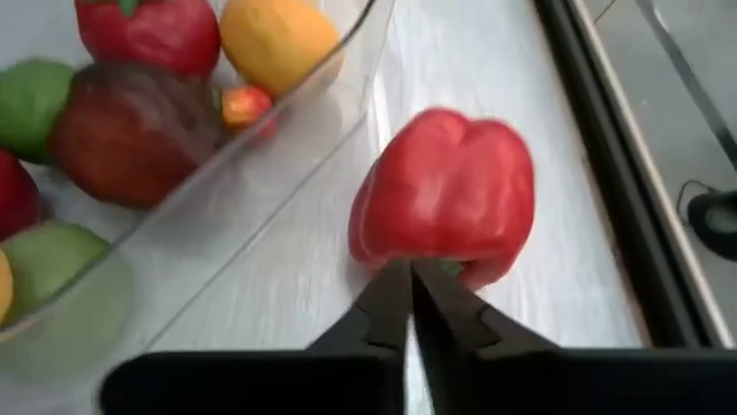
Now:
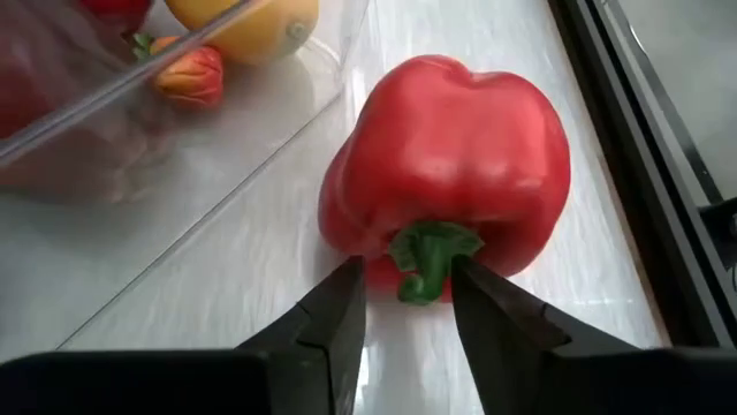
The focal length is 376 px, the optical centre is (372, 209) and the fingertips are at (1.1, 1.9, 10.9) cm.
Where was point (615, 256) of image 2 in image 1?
[592, 241]
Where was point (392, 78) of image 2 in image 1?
[400, 137]
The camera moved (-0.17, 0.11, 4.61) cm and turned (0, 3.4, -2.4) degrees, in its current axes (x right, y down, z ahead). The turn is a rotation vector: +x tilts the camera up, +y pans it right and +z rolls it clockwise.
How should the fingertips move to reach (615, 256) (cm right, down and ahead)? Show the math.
Same point in image 1: (592, 241)
Lens distortion: small
Without the rotation = (592, 241) rotated by (0, -3.4, 2.4) degrees = (562, 248)
Shift in x = 562 - 615 = -53 px
Pixels from centre = 562 - 372 = 190 px
Depth = (focal length * move right - pixels from centre * move ahead) / shift = (376 * (-0.17) - 190 * 4.61) / (-53) = (-63.92 - 875.9) / (-53) = -939.82 / (-53) = 17.7 cm
Right of the camera ~ 11.6 cm
Down from the camera ~ 2.2 cm
From the fingertips = (right, down, depth) - fingertips = (11.6, 2.2, 17.7) - (1.1, 1.9, 10.9) = (10.5, 0.3, 6.8) cm
Between the fingers? no
